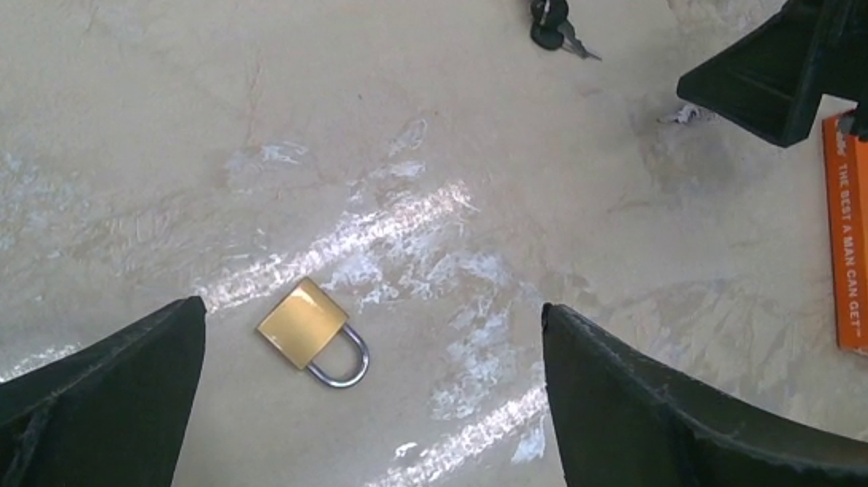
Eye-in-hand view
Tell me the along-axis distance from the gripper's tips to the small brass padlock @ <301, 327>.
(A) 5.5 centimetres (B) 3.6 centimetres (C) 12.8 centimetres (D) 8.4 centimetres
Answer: (D)
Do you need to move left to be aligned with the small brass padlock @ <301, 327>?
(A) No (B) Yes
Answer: (B)
